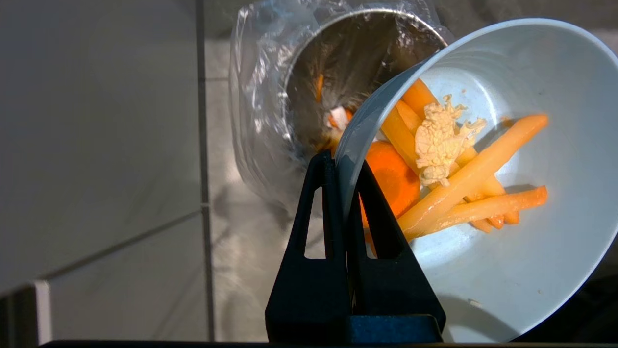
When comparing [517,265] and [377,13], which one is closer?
[517,265]

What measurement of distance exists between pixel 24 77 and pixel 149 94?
0.591ft

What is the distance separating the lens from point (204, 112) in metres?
0.59

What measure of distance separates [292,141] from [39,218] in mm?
219

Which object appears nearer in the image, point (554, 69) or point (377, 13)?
point (554, 69)

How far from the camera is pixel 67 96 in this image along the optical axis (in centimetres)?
23.7

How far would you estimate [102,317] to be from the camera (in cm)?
27.4

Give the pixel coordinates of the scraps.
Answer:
[452,168]

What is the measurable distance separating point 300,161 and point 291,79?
9.0cm

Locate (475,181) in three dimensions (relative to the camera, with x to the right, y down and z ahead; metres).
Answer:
(0.064, 0.003, 0.122)

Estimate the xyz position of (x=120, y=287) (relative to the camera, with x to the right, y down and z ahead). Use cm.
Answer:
(-18.1, 10.9, 30.3)

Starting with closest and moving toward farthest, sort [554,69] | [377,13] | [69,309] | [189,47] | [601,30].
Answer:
1. [554,69]
2. [69,309]
3. [377,13]
4. [189,47]
5. [601,30]

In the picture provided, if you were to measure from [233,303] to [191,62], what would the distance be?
1.483ft

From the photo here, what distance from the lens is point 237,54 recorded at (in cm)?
29.4

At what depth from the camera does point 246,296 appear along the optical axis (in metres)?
0.62

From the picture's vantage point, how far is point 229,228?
24.14 inches

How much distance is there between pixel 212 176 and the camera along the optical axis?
2.006ft

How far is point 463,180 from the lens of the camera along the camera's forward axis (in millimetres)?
121
